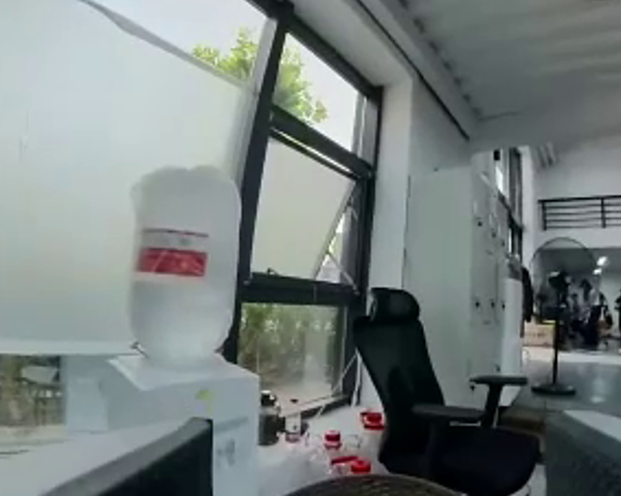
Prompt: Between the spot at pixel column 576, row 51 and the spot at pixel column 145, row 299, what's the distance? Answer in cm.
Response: 295.5 centimetres

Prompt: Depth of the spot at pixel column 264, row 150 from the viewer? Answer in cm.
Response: 154.8 centimetres

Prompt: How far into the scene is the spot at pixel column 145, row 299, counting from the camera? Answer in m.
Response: 0.736 metres

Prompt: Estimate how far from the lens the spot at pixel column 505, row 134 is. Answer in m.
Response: 2.817 metres

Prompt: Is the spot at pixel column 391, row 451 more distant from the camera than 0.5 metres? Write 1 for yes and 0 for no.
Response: 1

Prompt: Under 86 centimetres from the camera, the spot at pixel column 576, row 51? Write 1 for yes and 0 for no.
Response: 0

